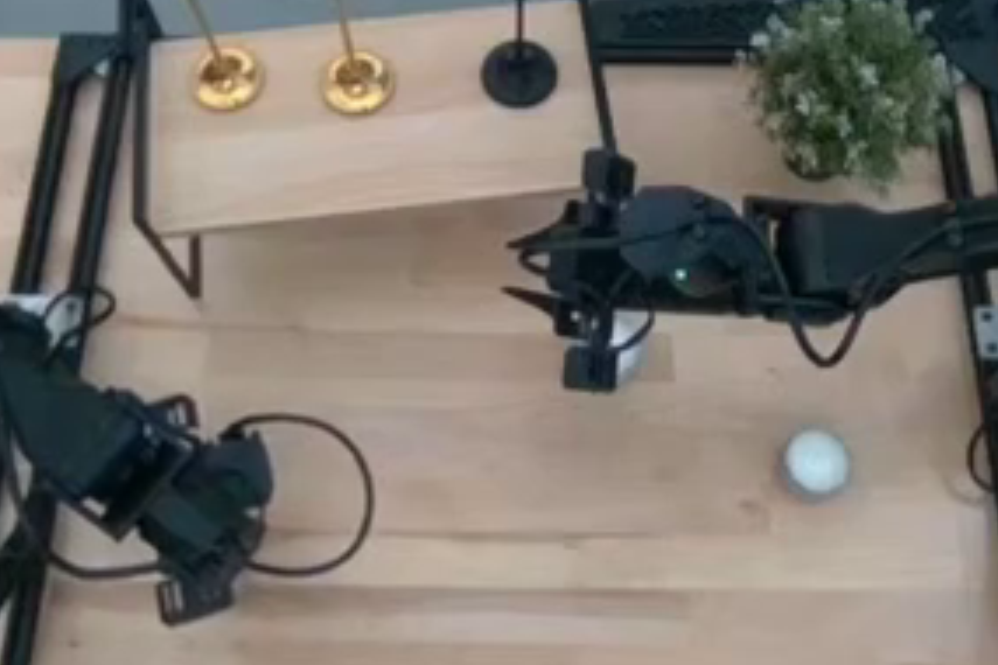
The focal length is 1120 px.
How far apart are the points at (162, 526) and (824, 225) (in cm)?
49.4
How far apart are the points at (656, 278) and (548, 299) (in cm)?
9.0
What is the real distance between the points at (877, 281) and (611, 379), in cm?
20.9
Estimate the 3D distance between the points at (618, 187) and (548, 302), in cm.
10.1
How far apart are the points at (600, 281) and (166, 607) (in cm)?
41.7
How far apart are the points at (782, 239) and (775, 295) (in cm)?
4.9
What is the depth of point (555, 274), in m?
0.770
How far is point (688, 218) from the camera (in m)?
0.709
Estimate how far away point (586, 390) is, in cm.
80.0
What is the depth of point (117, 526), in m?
0.753
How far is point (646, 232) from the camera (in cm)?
71.8
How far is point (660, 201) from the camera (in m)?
0.723
